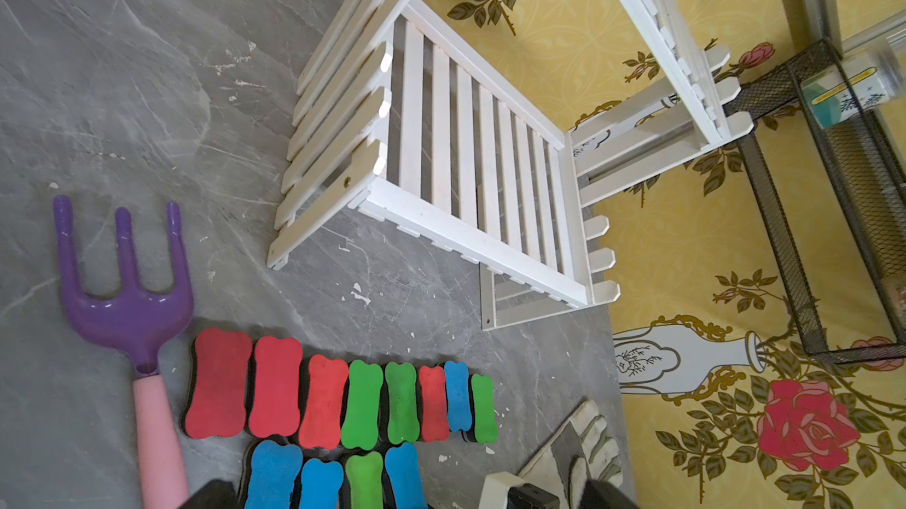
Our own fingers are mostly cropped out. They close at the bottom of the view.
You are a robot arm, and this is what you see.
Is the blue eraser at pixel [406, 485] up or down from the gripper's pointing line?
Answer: Down
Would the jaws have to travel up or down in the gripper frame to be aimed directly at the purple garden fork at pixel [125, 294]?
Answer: Down
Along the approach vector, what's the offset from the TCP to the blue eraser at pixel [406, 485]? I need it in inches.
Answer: 6.4 inches
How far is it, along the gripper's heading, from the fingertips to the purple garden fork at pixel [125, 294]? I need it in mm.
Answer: 161 millimetres
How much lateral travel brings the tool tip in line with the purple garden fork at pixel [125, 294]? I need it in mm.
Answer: Left by 189 millimetres
